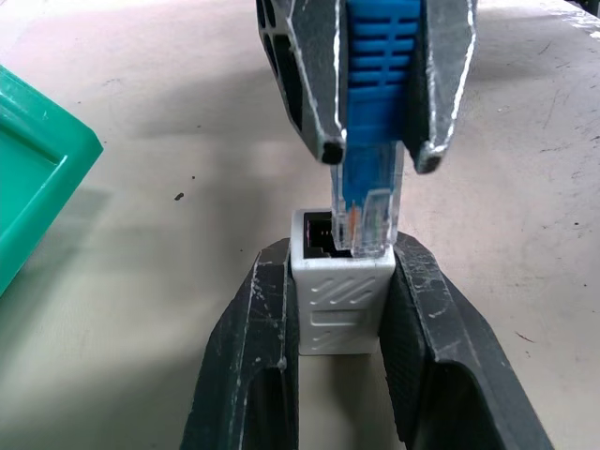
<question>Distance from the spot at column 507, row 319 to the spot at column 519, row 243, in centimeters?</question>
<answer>2.7cm</answer>
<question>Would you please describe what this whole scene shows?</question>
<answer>Dark gripper jaws at the bottom hold a pale coupler with its socket facing up, while another pair of dark jaws at the top holds a blue cable plug with a clear tip right by the opening. They are above a scuffed, light-coloured surface, and part of a green plastic tray is visible on the left.</answer>
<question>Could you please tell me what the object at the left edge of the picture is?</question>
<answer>Part of a green plastic tray</answer>
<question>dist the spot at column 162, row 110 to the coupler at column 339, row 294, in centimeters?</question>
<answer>13.1cm</answer>
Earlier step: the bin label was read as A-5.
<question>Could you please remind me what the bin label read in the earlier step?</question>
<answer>The bin label was read as A-5.</answer>
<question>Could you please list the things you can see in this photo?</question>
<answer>I can see two pairs of dark gripper jaws, a blue cable plug with a clear tip, a white coupler, part of a green tray and a scuffed light surface.</answer>
